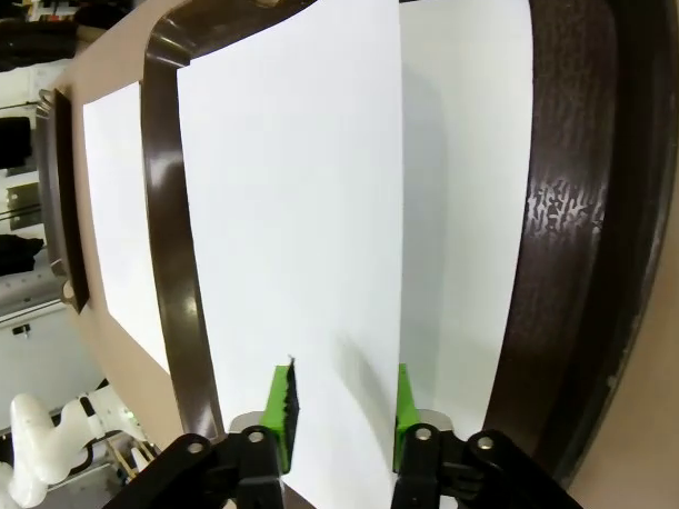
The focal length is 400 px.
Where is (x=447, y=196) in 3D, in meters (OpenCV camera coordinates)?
(0.038, -0.021, 0.138)

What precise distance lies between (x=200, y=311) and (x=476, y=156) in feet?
0.765

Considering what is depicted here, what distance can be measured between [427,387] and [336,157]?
102 millimetres

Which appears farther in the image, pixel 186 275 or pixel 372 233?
pixel 186 275

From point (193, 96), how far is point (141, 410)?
51.8 centimetres

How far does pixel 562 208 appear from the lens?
112mm

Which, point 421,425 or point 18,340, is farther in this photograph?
point 18,340

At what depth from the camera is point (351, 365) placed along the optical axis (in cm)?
17.3

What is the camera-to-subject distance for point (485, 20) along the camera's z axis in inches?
4.41

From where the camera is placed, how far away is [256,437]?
0.329ft

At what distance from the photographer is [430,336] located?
0.156 meters

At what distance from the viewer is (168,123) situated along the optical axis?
24.7 cm

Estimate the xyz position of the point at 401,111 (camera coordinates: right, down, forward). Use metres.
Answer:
(0.022, -0.050, 0.134)

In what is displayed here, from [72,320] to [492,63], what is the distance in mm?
1033

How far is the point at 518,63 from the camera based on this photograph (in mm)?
109

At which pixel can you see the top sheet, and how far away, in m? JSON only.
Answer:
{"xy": [301, 211], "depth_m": 0.173}

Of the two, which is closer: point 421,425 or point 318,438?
point 421,425

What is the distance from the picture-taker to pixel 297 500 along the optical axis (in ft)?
0.838
